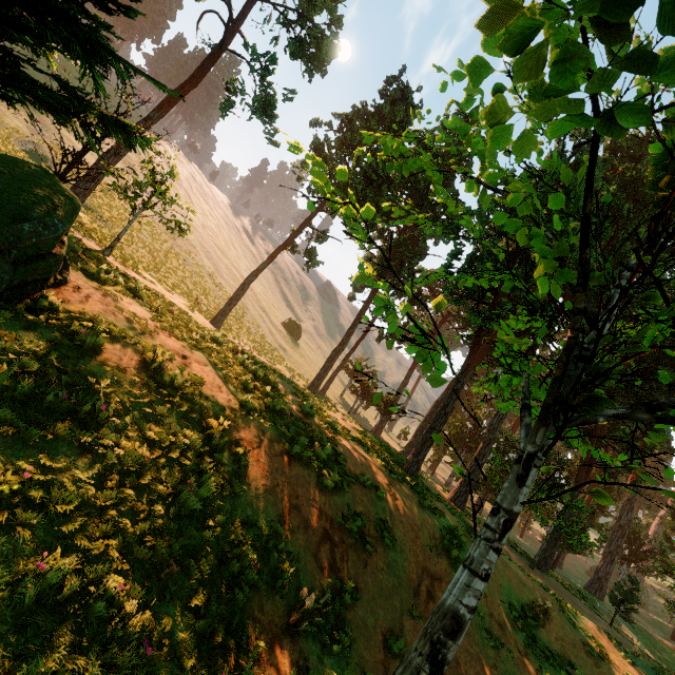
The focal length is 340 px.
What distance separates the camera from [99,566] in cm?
411

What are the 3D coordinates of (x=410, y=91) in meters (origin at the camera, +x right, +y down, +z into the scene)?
(5.67, -19.05, 26.11)

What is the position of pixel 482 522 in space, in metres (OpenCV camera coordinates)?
(10.26, 13.09, 23.88)

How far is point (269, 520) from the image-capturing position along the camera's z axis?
758cm

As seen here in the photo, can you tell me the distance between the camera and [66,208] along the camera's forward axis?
7094 mm

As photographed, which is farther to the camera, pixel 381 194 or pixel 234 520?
pixel 381 194

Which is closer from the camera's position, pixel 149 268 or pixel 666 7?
pixel 666 7

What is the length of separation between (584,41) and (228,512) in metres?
8.09

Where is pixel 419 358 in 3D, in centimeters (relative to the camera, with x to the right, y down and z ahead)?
(120, 30, 496)

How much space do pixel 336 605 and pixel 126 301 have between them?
973 cm

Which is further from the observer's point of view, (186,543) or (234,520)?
(234,520)

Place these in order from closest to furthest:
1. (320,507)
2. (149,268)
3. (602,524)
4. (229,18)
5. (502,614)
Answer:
(320,507) < (502,614) < (229,18) < (149,268) < (602,524)

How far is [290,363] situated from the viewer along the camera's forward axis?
4141 centimetres

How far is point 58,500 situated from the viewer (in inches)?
169

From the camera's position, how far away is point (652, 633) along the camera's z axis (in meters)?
29.0

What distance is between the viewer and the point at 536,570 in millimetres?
21406

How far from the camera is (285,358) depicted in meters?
41.6

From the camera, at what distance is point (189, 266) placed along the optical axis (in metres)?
33.2

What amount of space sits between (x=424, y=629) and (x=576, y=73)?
5.48 meters

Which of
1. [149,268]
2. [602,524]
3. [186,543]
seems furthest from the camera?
[602,524]

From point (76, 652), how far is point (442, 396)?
33.0m

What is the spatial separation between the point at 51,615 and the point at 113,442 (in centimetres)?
239

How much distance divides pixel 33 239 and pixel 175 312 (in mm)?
7202
